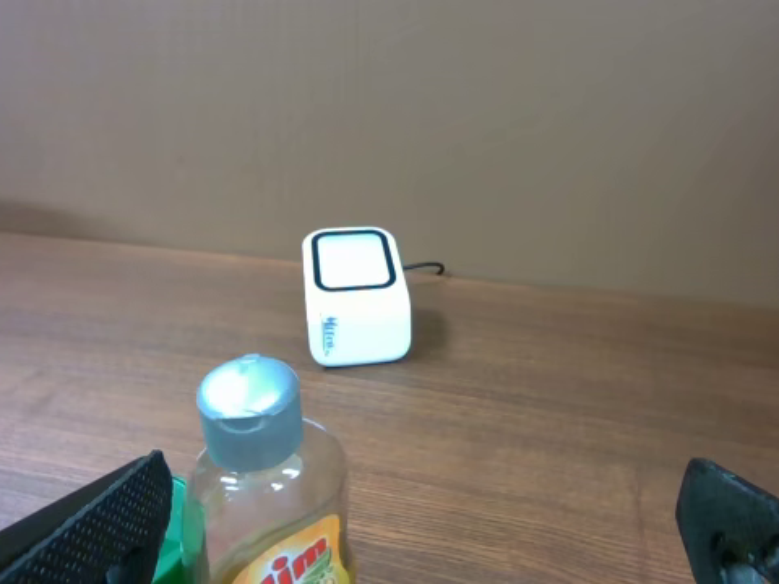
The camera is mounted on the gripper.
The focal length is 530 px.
Q1. The gripper should line up with the bottle; which way should it move sideways?
Options: left | right
A1. left

Q2. To widen the gripper's gap from the white barcode scanner, is a move to the left or to the right needed?
Options: left | right
A2. right

Q3. The white barcode scanner won't move. To reach it, does the bottle go up or down in the image?
Options: down | up
A3. up

Q4. The white barcode scanner stays put; to reach it, must the bottle move farther from the camera or closer to it?
Options: farther | closer
A4. farther

